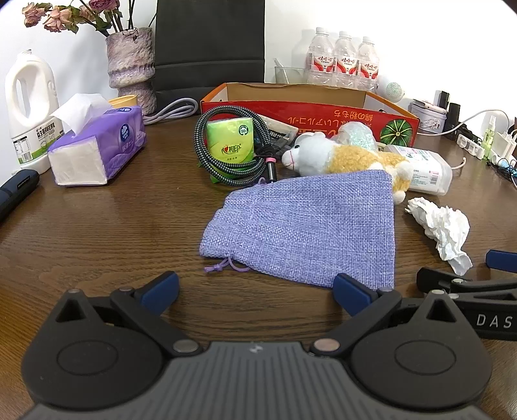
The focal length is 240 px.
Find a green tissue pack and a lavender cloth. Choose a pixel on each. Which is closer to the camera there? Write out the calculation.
Green tissue pack: at (228, 137), depth ≈ 24.0 cm
Lavender cloth: at (306, 229), depth ≈ 18.3 cm
Comparison: 18.3 < 24.0
Answer: lavender cloth
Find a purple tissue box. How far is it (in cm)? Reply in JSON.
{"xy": [89, 158], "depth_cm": 23.5}
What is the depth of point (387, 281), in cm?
14.8
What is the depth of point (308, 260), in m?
0.167
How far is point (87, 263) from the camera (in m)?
0.165
